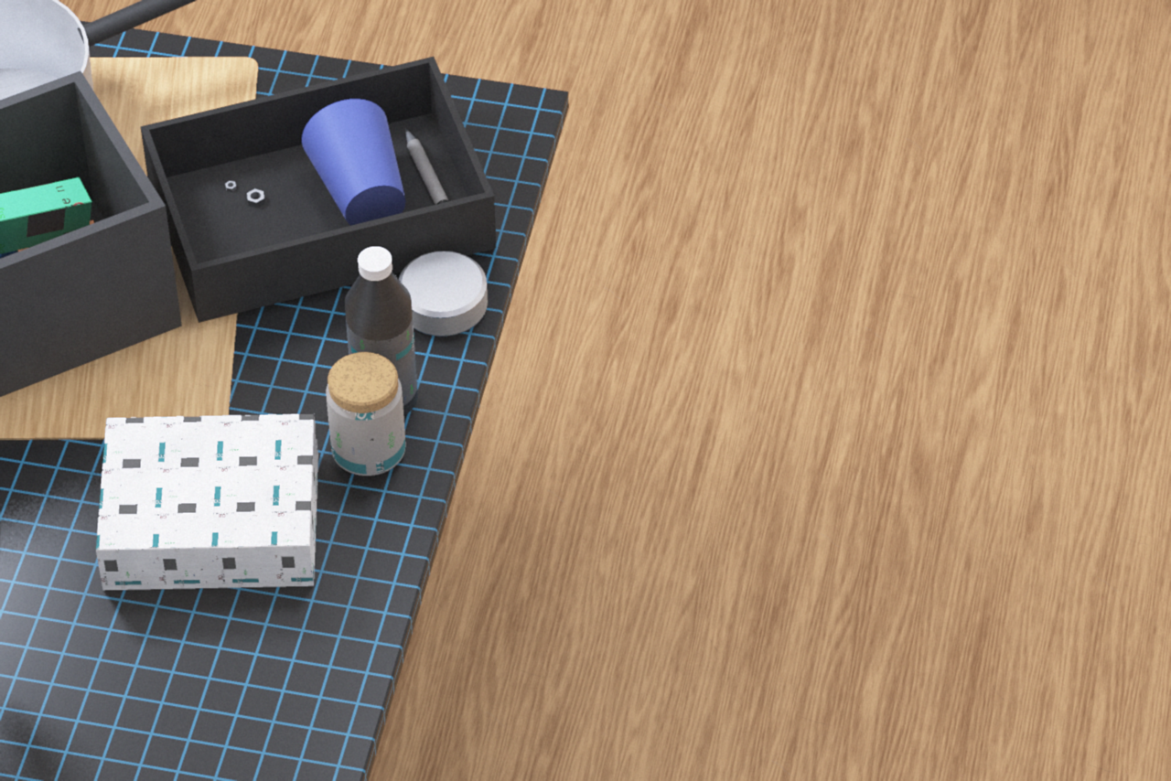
The z-distance from the camera to pixel 162,401 is 3.56 meters.
The Euclidean distance from the can at 445,293 to pixel 209,136 measures 0.31 meters.
Going straight from the marker at 425,169 to the jar at 365,413 covers 0.38 meters.
The marker at 425,169 appears at a camera distance of 3.73 meters.
The can at 445,293 is at a depth of 3.61 meters.
The scene depth at pixel 209,136 is 3.72 meters.
The camera is separated from the box at 208,502 by 3.41 meters.
From where the picture was taken, the jar at 365,413 is about 3.44 meters away.
